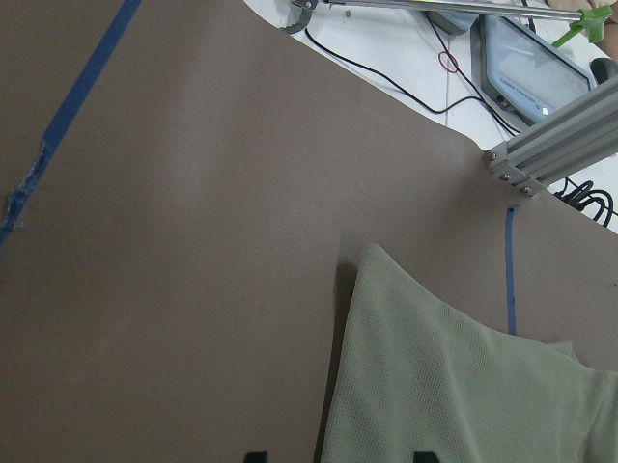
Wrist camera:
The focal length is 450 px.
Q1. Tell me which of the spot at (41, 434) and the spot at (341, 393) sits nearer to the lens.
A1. spot at (41, 434)

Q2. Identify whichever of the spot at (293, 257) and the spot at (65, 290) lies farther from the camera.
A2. spot at (293, 257)

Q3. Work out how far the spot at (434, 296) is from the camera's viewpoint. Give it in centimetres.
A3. 37.3

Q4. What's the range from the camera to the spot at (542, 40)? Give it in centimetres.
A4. 85.2

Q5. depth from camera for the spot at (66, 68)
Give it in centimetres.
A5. 28.8

